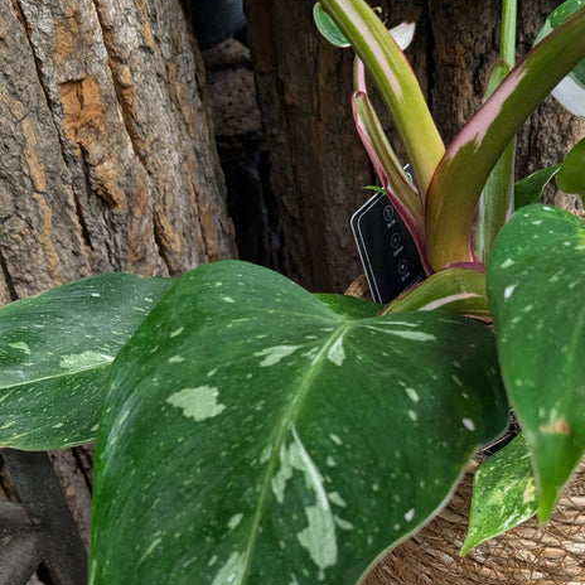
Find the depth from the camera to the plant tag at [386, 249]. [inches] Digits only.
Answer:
26.5
